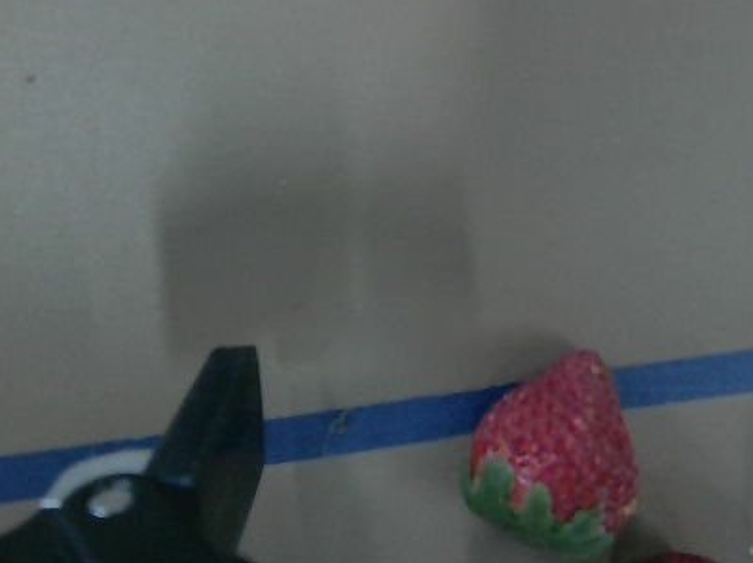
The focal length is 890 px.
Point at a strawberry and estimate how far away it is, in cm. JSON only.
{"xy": [549, 474], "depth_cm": 15.4}
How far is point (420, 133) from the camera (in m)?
0.165
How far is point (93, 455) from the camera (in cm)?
16.7
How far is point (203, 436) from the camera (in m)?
0.117
